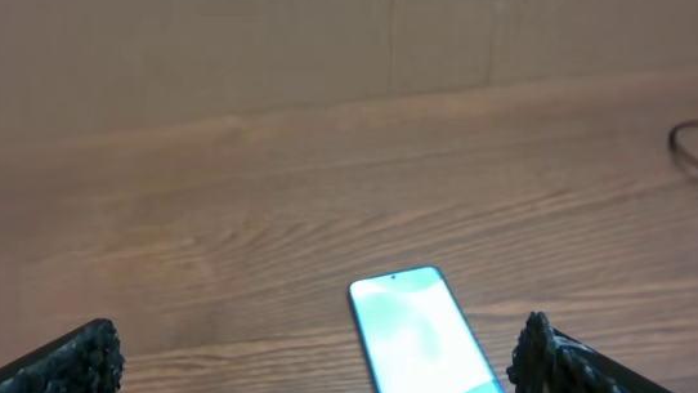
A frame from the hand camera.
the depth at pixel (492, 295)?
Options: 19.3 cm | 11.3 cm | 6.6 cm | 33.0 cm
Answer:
33.0 cm
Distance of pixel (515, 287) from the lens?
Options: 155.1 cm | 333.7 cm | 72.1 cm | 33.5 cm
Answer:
33.5 cm
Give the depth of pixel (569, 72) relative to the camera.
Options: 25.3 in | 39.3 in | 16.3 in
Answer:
25.3 in
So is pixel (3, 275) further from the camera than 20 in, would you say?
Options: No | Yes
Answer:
No
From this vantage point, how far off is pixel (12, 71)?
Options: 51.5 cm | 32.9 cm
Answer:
51.5 cm
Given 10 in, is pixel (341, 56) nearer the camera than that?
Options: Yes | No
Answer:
No
